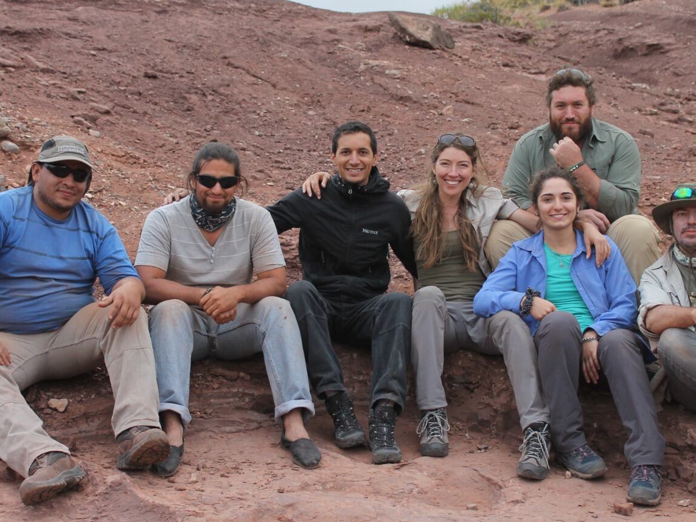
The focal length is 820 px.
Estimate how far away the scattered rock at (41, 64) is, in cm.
943.8
